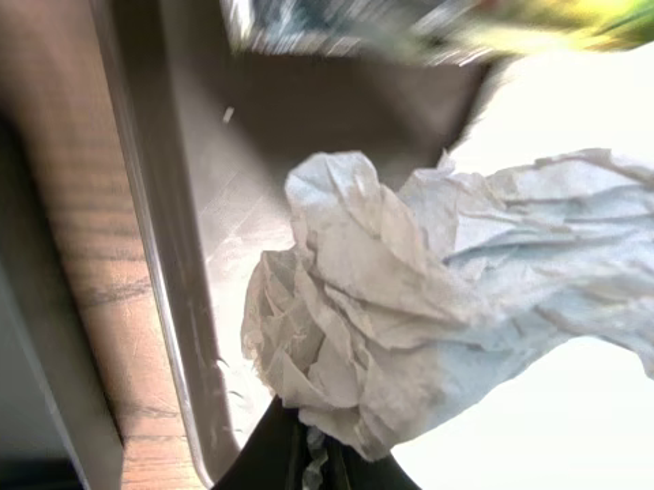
Please determine how far apart the spot at pixel <91, 142> and the spot at pixel <312, 23> are.
Options: 156 millimeters | 82 millimeters

82 millimeters

Roughly how far is the spot at pixel <263, 56> from the spot at pixel <121, 419> in the actual scene?
Options: 159 millimeters | 79 millimeters | 636 millimeters | 318 millimeters

159 millimeters

What is the depth value of the spot at pixel <15, 74>?
Options: 80 millimeters | 128 millimeters

128 millimeters

How far apart, point to point, are the spot at pixel <33, 52> and the spot at pixel <15, 74>, in millimeters?

9 millimeters

distance from camera to the spot at pixel <226, 237>?
Options: 157 millimeters | 86 millimeters | 285 millimeters | 47 millimeters

157 millimeters

